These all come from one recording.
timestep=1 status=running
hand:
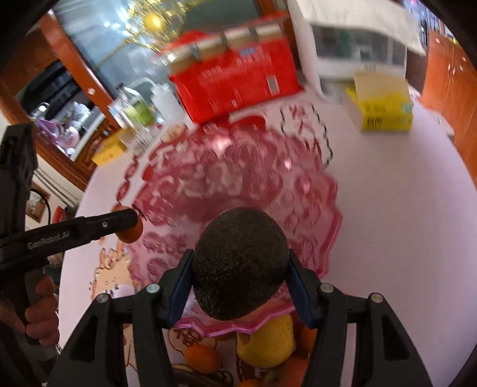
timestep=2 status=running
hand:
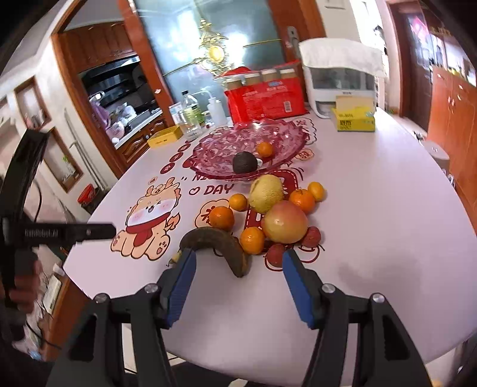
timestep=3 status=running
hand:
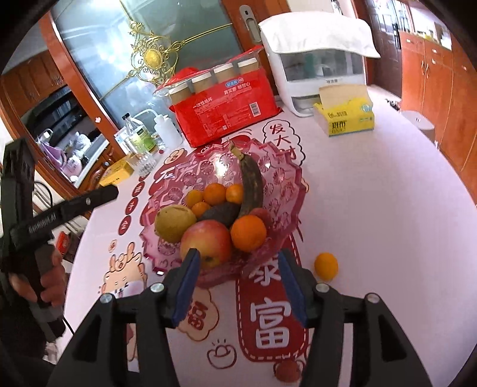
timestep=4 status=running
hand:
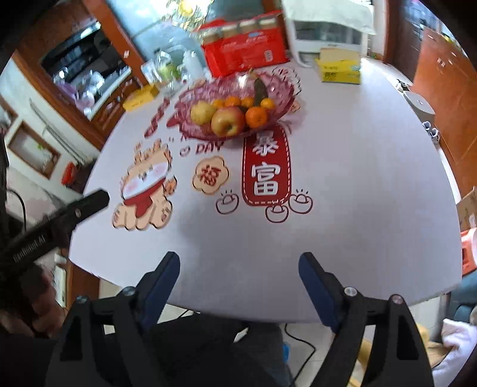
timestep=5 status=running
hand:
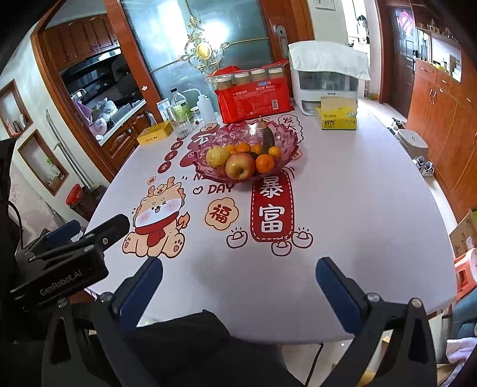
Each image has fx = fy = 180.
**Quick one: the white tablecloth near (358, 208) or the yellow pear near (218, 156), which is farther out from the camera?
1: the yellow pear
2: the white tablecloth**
1

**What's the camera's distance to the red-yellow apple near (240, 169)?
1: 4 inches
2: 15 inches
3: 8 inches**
2

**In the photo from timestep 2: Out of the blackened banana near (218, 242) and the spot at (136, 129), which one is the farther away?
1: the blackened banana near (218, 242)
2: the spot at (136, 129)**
2

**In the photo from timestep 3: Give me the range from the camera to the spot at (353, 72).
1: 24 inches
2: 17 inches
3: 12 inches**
3

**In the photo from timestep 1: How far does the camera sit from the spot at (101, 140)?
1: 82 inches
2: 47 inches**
2

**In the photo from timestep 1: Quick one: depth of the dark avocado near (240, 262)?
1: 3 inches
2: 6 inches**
1

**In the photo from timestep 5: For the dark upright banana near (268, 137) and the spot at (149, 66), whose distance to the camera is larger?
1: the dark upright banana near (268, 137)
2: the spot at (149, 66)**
2

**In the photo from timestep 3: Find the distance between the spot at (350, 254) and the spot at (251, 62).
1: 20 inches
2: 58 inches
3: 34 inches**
1

